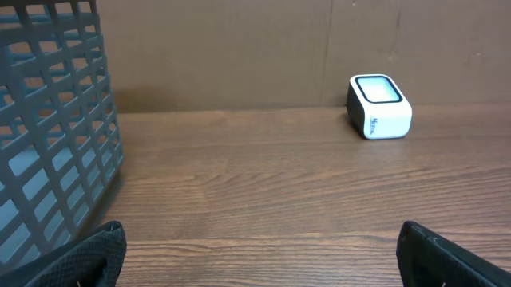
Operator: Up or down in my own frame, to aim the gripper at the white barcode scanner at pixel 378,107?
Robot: Go down.
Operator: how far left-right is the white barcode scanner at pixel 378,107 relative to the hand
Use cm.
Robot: I'd say 21.6 centimetres right.
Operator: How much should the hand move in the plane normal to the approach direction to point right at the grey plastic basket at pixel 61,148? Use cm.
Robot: It's 17.3 centimetres left and 3.1 centimetres down.
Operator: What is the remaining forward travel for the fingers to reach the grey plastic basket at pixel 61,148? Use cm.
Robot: Close to 13.1 centimetres.
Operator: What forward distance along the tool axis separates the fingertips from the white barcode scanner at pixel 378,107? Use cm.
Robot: That'd be 37.2 centimetres.
